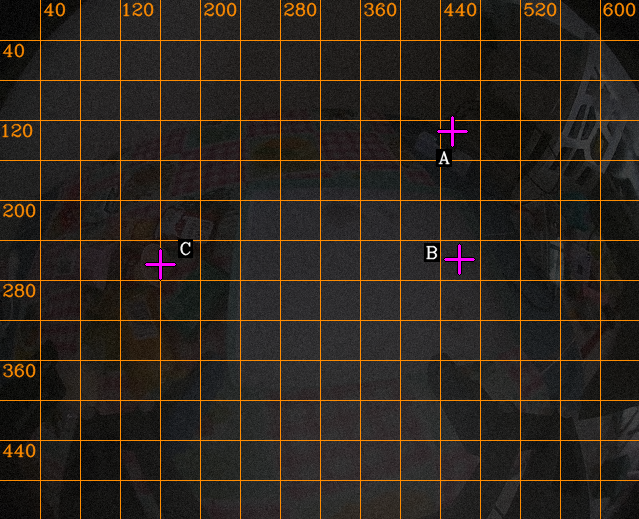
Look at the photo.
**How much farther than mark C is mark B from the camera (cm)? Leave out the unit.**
5.3

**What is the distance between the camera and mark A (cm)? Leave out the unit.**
33.2

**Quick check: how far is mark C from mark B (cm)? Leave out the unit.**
34.2

